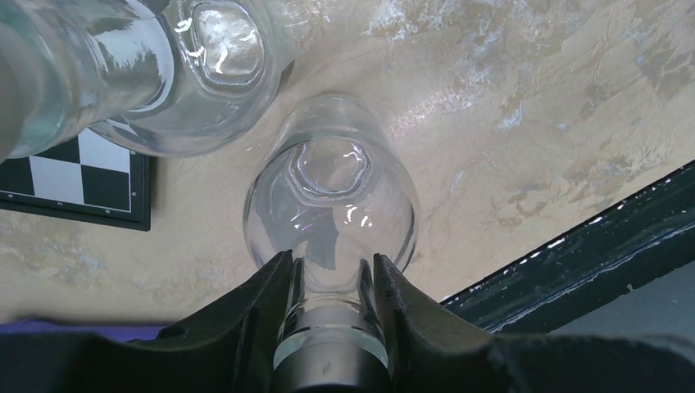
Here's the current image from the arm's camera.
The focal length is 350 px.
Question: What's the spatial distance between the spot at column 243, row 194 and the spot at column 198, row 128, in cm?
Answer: Around 17.2 centimeters

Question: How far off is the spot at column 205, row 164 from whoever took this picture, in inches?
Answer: Around 11.8 inches

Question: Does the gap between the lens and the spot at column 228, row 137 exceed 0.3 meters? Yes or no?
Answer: No

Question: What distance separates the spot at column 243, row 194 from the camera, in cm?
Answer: Around 31.5 centimeters

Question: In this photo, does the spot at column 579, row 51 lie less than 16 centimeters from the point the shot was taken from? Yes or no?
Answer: No

